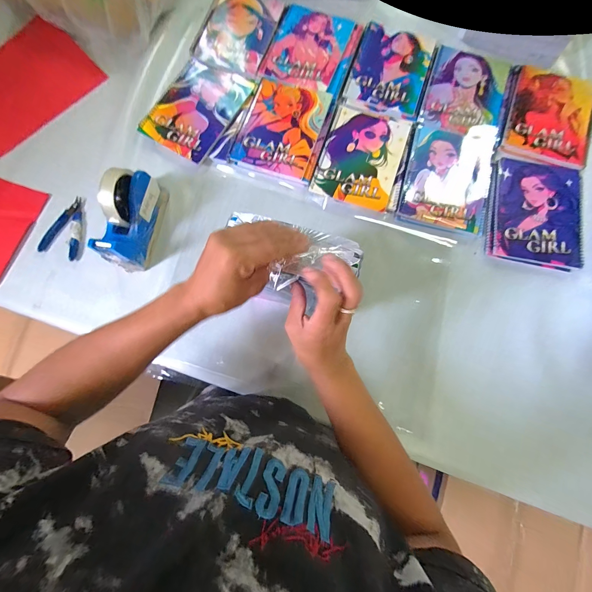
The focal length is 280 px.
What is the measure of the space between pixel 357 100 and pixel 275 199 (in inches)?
10.49

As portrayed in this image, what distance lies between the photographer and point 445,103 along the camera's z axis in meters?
0.56

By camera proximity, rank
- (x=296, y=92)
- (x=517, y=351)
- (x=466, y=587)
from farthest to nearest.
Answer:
(x=296, y=92) → (x=517, y=351) → (x=466, y=587)

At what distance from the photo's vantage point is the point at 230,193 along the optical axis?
534 millimetres

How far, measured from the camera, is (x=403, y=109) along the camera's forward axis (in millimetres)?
559

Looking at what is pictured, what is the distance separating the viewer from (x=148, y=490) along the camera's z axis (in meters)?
0.19

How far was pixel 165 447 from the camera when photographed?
0.752ft

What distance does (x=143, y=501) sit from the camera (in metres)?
0.18

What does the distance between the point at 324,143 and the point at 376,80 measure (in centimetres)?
18.3

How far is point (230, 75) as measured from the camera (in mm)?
570

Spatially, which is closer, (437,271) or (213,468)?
(213,468)

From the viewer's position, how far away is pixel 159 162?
1.782ft

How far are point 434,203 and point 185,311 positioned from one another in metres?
0.47

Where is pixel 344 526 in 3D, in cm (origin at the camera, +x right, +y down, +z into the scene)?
(3.6, 17.0, 20.6)

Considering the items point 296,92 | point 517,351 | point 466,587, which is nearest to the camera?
point 466,587

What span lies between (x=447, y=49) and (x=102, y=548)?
2.884 feet

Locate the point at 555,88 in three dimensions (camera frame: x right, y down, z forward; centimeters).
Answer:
(52.3, -41.8, 56.4)

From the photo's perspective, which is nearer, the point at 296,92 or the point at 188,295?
the point at 188,295

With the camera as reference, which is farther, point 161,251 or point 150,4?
point 150,4

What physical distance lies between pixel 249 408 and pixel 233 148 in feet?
1.57

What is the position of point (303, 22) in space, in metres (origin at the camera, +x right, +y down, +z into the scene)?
(0.016, -0.587, 0.600)

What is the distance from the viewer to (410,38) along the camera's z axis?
590mm

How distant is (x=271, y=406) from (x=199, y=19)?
0.80 m
